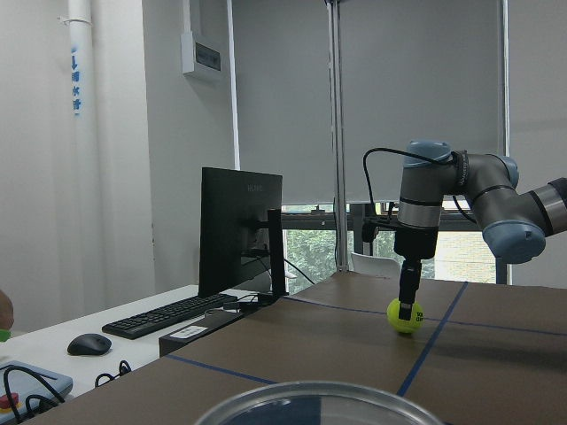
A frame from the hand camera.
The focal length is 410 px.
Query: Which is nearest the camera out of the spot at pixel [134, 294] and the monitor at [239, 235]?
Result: monitor at [239, 235]
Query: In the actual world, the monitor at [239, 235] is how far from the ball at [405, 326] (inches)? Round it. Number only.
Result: 21
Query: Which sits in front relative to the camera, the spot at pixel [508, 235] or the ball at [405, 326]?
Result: spot at pixel [508, 235]
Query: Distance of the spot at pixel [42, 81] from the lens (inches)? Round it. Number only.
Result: 91
